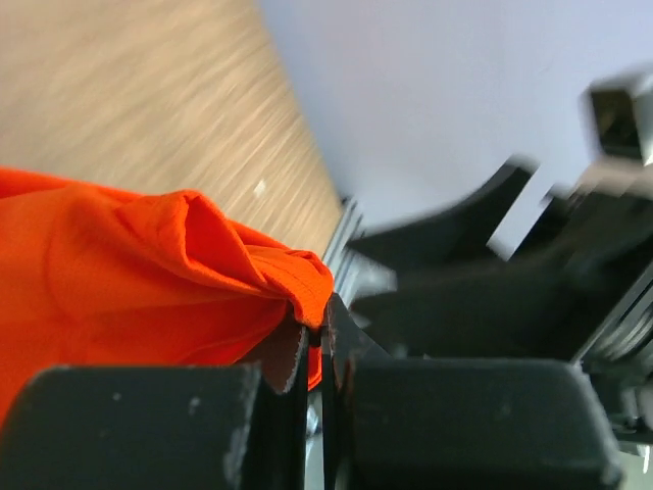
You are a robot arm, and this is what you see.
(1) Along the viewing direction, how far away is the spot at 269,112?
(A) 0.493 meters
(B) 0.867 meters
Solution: A
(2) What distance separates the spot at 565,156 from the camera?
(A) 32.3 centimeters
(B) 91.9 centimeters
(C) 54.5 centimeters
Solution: C
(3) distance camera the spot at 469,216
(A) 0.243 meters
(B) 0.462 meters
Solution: A
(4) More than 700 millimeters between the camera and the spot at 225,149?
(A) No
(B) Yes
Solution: A
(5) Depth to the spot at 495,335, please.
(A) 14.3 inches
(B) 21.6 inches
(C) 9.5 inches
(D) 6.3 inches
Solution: D
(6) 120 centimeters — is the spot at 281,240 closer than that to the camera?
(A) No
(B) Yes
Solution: B
